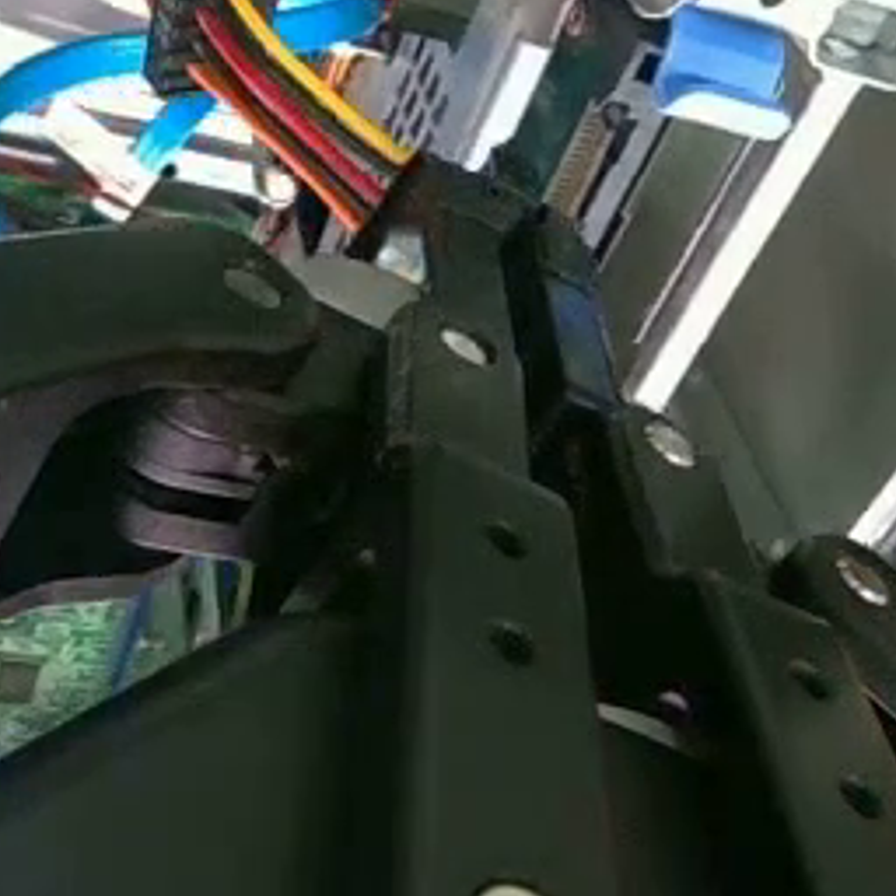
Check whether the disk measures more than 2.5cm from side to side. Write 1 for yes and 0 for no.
0
